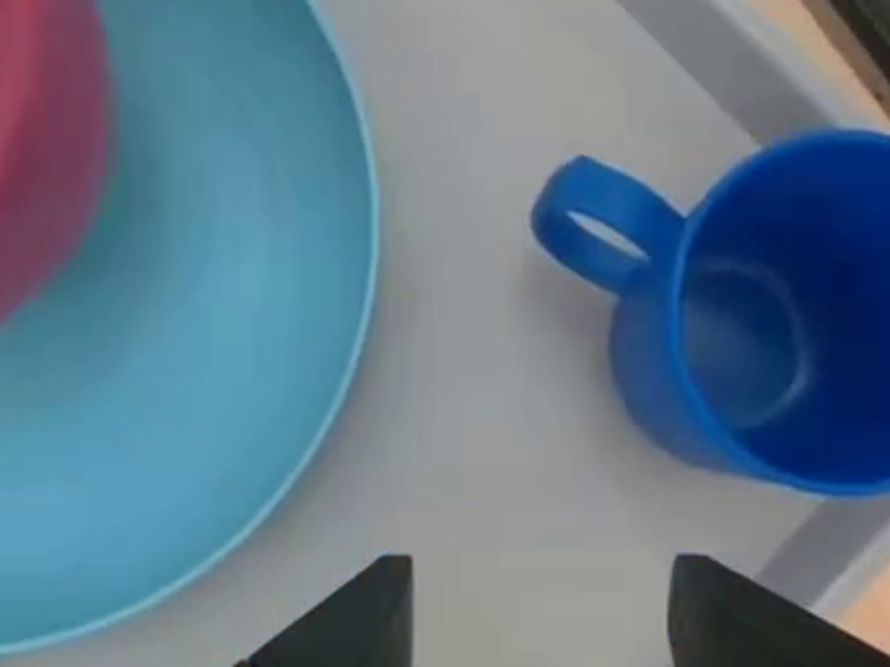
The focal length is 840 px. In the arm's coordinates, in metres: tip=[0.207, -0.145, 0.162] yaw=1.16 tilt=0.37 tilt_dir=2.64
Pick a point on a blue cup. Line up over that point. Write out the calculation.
Blue cup: pixel (818, 328)
Spot straight below the gripper: (476, 500)
Offset right in the image ~ 0.113 m
Offset up in the image ~ 0.057 m
Image right, in the arm's axes = (cos(yaw), sin(yaw)) = (cos(1.16), sin(1.16)) = (0.399, 0.917)
Image up, in the arm's axes = (-sin(yaw), cos(yaw)) = (-0.917, 0.399)
Move = offset right * image right + offset up * image up = 0.113 * (0.399, 0.917) + 0.057 * (-0.917, 0.399) = (-0.007, 0.126) m
New position = tip + move = (0.207, -0.145) + (-0.007, 0.126) = (0.200, -0.019) m
Length of the move = sqrt((-0.007)**2 + 0.126**2) = 0.126 m
Lined up before moving (within 0.02 m)? 0.126 >= 0.02, so no
